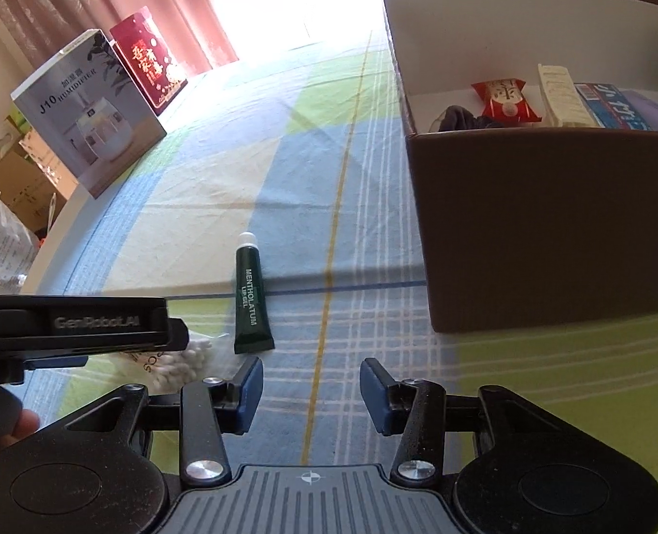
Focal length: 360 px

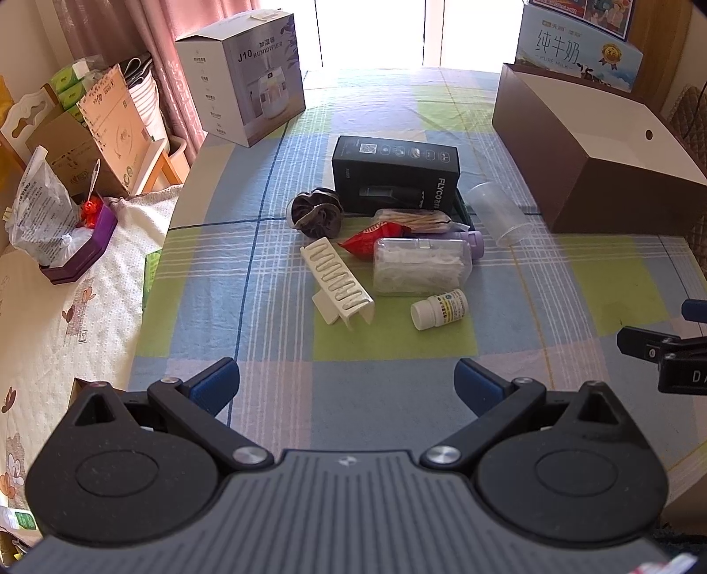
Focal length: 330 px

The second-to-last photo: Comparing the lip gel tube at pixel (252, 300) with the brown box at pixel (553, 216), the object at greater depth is the lip gel tube.
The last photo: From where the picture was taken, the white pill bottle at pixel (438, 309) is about 27.4 cm away.
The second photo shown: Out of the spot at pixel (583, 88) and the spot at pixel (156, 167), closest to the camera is the spot at pixel (583, 88).
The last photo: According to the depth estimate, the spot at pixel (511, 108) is 38.6 cm from the camera.
